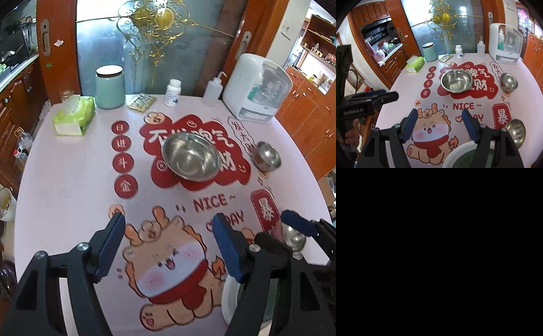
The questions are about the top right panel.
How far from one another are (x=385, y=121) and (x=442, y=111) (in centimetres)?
34.6

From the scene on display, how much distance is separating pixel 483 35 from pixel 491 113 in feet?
1.96

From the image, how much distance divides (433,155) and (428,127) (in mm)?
121

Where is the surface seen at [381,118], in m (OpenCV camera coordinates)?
(-0.365, 0.184, 0.371)

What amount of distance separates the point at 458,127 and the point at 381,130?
27.3cm

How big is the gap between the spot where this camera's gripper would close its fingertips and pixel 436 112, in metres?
0.22

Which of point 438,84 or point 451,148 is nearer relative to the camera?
point 451,148

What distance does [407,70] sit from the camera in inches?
24.47

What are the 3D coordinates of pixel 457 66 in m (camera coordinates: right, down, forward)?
(0.118, -0.153, 0.505)

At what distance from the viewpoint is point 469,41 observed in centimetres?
54.6

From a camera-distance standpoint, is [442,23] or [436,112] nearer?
[436,112]

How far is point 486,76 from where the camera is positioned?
39.6cm

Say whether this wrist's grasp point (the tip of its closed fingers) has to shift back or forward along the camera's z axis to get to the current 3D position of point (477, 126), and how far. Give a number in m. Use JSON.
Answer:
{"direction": "back", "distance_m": 0.055}

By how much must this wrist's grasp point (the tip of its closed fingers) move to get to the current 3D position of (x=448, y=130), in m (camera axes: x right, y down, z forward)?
(0.032, 0.126, 0.146)

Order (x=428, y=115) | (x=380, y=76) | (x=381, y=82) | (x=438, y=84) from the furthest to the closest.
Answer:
1. (x=381, y=82)
2. (x=380, y=76)
3. (x=438, y=84)
4. (x=428, y=115)

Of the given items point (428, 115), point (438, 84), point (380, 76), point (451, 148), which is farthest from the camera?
point (380, 76)

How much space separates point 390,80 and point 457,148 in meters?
1.42

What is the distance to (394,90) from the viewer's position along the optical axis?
1.650ft

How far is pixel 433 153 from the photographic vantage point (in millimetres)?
226

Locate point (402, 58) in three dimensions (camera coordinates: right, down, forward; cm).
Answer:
(-86.3, -68.9, 155.6)

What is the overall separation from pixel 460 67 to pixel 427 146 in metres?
0.48

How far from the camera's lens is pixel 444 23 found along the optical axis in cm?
45.1

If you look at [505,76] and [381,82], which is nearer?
[505,76]

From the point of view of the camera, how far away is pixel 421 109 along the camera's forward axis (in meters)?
0.36

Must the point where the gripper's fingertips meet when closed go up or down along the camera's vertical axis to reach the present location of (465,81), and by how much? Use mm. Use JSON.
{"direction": "up", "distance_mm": 75}

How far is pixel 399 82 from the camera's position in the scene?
53.8 cm

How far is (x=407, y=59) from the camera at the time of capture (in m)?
1.76
